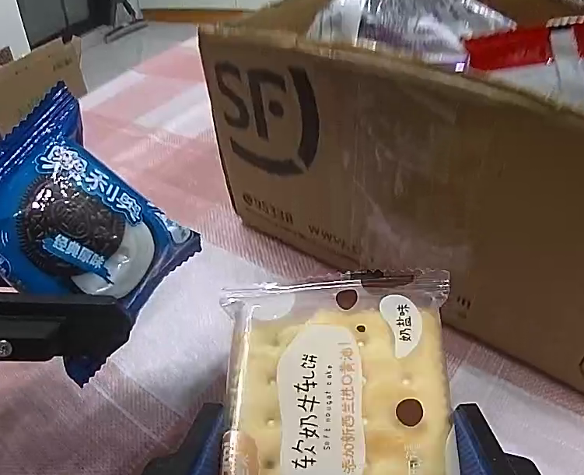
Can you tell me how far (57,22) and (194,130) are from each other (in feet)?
8.87

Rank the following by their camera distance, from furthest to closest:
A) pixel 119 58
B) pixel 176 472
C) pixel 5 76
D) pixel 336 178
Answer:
1. pixel 119 58
2. pixel 5 76
3. pixel 336 178
4. pixel 176 472

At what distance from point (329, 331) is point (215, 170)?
16.4 centimetres

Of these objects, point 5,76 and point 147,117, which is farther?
point 5,76

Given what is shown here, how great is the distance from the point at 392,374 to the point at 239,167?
124 mm

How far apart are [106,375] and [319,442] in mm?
99

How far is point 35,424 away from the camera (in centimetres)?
14.9

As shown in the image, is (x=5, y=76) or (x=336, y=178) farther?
(x=5, y=76)

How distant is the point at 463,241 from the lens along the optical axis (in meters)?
0.15

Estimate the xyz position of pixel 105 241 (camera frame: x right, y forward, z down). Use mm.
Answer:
(-51, 123, 0)

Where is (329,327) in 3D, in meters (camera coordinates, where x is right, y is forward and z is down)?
(0.010, 0.121, 0.023)

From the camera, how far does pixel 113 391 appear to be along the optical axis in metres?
0.16

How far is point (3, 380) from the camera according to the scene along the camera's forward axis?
16.6cm

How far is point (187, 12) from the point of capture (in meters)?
2.44

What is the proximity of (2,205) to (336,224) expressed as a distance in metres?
0.12

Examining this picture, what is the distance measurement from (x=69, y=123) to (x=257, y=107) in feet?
0.24

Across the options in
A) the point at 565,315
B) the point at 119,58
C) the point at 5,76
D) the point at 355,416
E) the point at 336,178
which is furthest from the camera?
the point at 119,58

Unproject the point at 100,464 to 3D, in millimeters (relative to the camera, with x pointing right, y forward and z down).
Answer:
(-65, 136, 72)

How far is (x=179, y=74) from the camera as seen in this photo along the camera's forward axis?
40.0 centimetres

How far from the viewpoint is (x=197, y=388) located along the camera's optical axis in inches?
6.16

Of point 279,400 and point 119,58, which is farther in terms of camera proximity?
point 119,58

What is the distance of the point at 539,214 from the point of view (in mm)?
123

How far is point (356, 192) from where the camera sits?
0.17m
